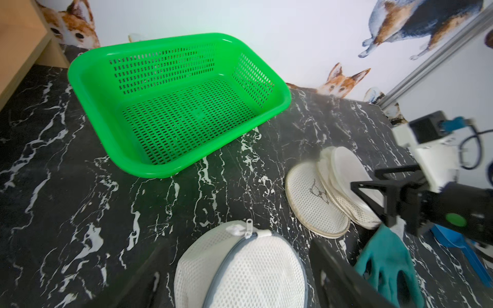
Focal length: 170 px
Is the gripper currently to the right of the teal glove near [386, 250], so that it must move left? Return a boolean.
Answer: false
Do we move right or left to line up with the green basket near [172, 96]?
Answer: left
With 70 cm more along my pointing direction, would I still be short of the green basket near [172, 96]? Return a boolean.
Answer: false
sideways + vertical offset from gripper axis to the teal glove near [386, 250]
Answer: 0.303 m right; 0.249 m down
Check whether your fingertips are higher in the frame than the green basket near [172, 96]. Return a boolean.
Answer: false
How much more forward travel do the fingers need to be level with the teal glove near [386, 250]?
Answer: 0.169 m
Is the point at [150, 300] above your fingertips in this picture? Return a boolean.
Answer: false
